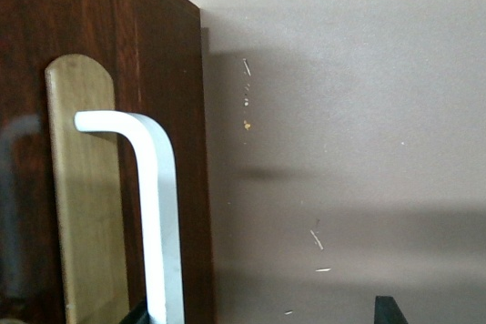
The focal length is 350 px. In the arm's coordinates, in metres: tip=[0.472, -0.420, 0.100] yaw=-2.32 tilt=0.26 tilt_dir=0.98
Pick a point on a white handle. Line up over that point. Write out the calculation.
White handle: pixel (150, 240)
Where the gripper would land: (316, 233)
Offset right in the picture ≈ -0.029 m
Offset up in the picture ≈ 0.043 m
Picture right, in the arm's axes = (cos(yaw), sin(yaw)) = (cos(-2.32), sin(-2.32)) = (-0.681, -0.732)
Picture up, in the arm's axes = (-sin(yaw), cos(yaw)) = (0.732, -0.681)
Move = offset right * picture right + offset up * picture up = -0.029 * (-0.681, -0.732) + 0.043 * (0.732, -0.681) = (0.051, -0.008) m
New position = tip + move = (0.472, -0.420) + (0.051, -0.008) = (0.523, -0.428) m
Distance to move = sqrt(0.051^2 + (-0.008)^2) = 0.052 m
Lined up before moving (within 0.02 m)? 0.052 >= 0.02, so no
